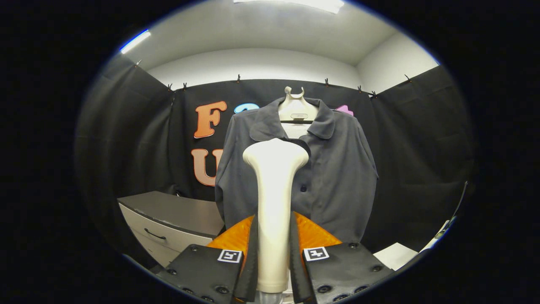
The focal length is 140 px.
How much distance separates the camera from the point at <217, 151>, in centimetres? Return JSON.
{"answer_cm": 103}

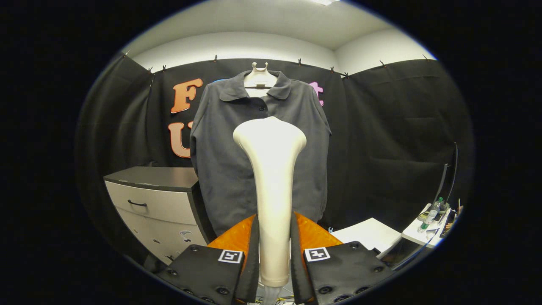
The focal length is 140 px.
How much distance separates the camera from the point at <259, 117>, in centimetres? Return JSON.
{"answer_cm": 40}

